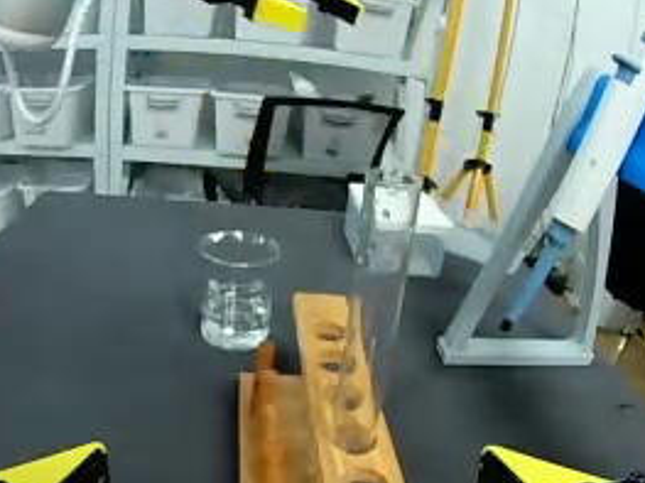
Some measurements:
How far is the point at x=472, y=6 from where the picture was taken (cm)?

212.9 centimetres, roughly.

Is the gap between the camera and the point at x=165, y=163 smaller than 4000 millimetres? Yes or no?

Yes.

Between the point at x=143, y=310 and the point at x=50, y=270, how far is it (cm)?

About 13.0 centimetres apart.

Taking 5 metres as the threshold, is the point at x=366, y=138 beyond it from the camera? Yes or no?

No.

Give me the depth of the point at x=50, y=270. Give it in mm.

Looks like 486 millimetres.

